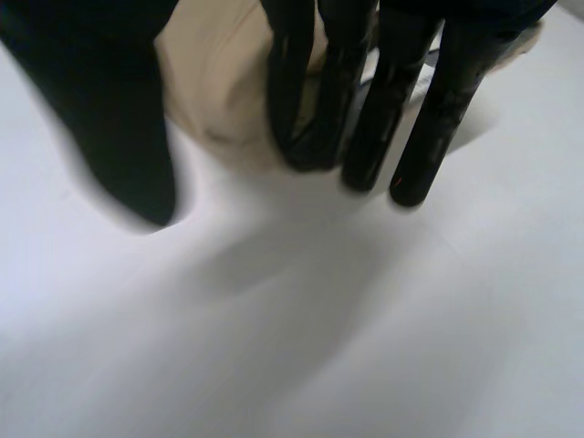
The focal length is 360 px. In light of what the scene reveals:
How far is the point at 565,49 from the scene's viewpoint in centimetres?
50.7

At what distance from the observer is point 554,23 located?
53.7cm

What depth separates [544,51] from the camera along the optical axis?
503 mm
